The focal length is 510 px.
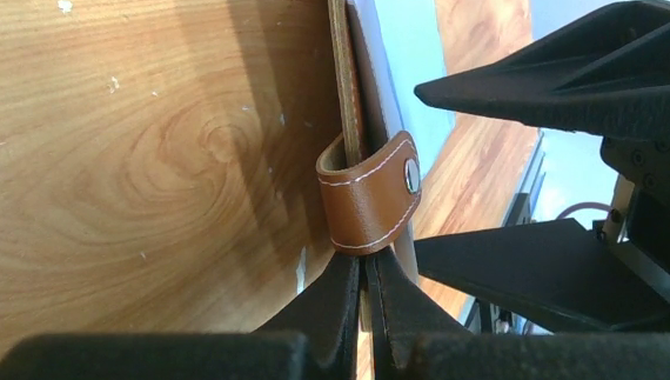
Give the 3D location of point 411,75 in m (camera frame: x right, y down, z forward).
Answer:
(0.032, -0.047, 0.205)

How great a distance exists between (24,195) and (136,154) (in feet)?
0.079

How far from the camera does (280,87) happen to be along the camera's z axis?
151mm

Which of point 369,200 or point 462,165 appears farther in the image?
point 462,165

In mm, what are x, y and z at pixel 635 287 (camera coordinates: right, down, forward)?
(103, 34, 167)

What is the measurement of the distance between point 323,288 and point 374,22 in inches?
2.83

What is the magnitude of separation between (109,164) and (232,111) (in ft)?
0.127

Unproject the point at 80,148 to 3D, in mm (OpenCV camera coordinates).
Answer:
(-47, -8, 97)

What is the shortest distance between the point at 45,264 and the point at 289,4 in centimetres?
10.1

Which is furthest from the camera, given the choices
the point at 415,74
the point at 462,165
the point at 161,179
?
the point at 462,165

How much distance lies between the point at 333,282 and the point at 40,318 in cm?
5.3

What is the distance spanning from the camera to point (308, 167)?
0.543ft

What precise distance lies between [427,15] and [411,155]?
0.381 ft

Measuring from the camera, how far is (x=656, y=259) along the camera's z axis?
6.97 inches

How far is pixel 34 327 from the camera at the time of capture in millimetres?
90

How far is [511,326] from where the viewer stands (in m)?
0.399

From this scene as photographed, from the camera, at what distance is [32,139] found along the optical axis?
0.090m

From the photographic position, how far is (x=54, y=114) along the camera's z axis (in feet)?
0.304

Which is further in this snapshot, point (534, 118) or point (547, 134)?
point (547, 134)

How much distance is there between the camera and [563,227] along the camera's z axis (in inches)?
7.70

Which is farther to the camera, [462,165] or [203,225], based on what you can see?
[462,165]

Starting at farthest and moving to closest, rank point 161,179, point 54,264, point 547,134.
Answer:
point 547,134
point 161,179
point 54,264

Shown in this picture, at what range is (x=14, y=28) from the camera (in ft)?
0.285
